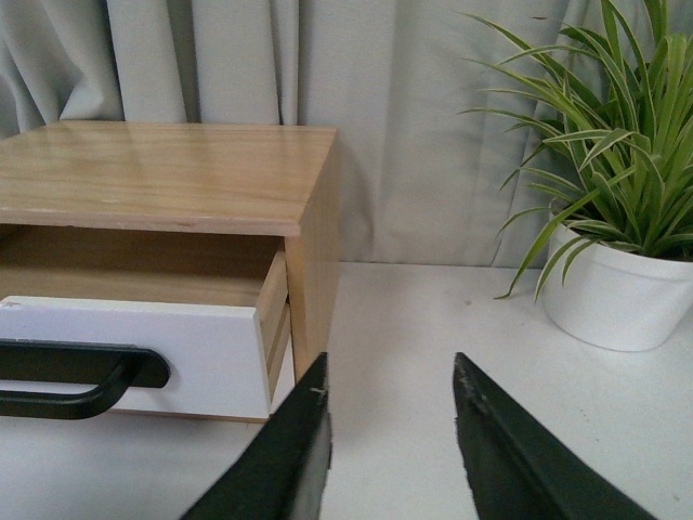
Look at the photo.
The camera is separated from the drawer at pixel [164, 330] by 22.6 cm.
The camera is separated from pixel [499, 314] by 54.4 cm.
The camera is separated from the handle at pixel [76, 378] by 24.3 cm.
